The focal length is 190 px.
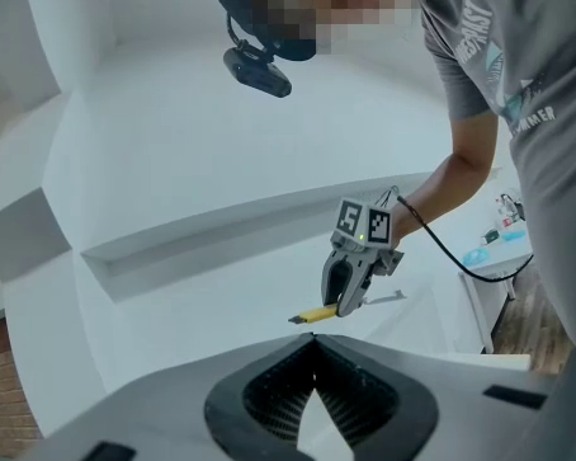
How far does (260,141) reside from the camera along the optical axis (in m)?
0.736

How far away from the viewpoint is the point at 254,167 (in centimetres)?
68.7

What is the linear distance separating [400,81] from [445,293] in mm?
2197

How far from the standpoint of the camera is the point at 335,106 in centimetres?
98.5

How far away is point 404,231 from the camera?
0.321 meters

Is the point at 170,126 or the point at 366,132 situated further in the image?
the point at 366,132

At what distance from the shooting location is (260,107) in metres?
0.805

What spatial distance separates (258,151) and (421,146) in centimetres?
122.4

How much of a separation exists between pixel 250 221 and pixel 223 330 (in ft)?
1.364

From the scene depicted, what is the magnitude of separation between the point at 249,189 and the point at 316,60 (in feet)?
4.272

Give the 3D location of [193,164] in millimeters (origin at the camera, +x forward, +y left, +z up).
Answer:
(625, 328, 227)

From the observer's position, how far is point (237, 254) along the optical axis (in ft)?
2.329

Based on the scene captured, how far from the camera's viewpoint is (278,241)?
770 millimetres

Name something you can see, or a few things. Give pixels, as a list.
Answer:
- knife [315, 314]

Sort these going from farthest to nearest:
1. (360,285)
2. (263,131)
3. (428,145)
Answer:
(428,145)
(263,131)
(360,285)

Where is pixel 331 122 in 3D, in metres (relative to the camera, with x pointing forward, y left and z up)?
(0.911, -0.216, 0.568)

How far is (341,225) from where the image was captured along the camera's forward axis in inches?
12.42
